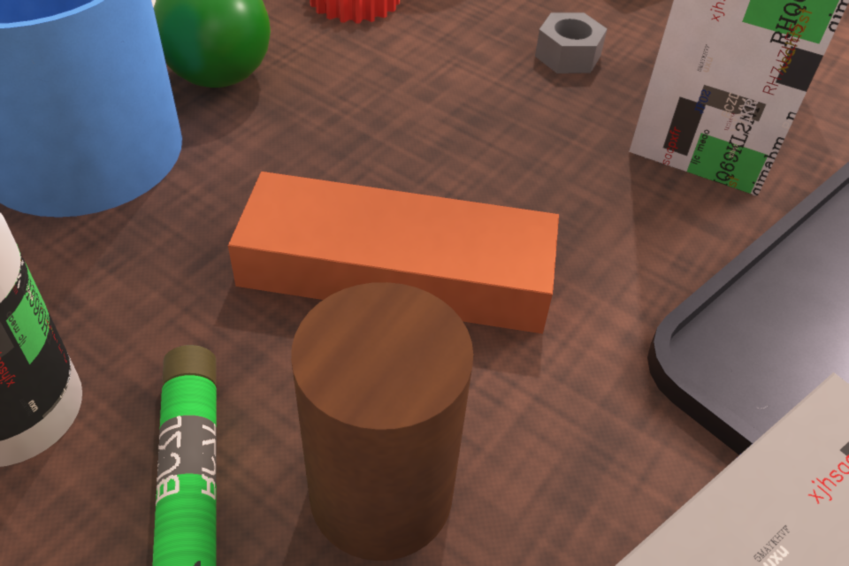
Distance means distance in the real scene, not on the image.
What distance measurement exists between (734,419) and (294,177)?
0.639ft

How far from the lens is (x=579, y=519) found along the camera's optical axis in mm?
277

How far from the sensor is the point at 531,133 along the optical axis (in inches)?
16.16

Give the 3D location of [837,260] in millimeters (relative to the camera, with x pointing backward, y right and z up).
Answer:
(-358, 178, 10)

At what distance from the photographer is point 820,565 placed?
20.0 centimetres

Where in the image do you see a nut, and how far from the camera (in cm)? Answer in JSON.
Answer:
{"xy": [570, 50], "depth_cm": 43.5}

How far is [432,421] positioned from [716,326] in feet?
0.55

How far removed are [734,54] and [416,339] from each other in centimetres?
21.1

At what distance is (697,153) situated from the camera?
1.267 ft

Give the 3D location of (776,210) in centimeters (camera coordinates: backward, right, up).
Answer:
(-38.1, 16.2, 3.3)

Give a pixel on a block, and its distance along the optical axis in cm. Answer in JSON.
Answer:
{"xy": [398, 247], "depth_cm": 32.1}

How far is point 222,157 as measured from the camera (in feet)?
1.27

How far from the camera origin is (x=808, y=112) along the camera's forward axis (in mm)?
432

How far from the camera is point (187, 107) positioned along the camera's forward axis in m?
0.41

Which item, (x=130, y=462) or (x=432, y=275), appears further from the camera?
(x=432, y=275)

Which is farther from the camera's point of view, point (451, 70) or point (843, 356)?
point (451, 70)

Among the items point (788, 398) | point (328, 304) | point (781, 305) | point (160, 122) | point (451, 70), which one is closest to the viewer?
point (328, 304)

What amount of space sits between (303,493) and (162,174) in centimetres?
17.3

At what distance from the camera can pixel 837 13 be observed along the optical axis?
316 millimetres
